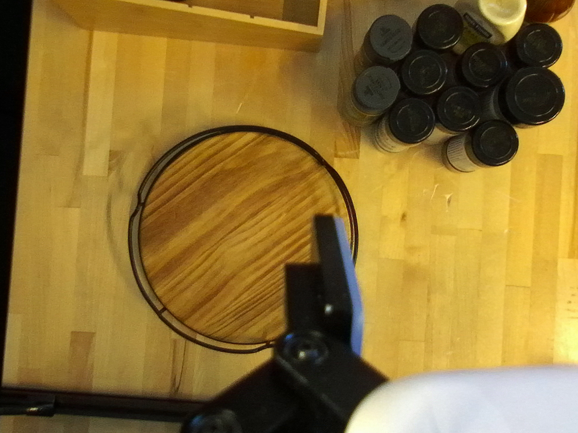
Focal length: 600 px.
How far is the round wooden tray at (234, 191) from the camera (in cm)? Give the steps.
True size ~ 24.5 cm
Edge pixels: (157, 313), (312, 148)
Size in the image = sqrt((312 - 157)**2 + (313 - 148)**2) = 226 px
Distance from the camera = focal length * true size / size in the image = 600 * 24.5 / 226 = 65.0 cm
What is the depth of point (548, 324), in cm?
66.5
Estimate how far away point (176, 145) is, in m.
0.67
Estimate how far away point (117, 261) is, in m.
0.67
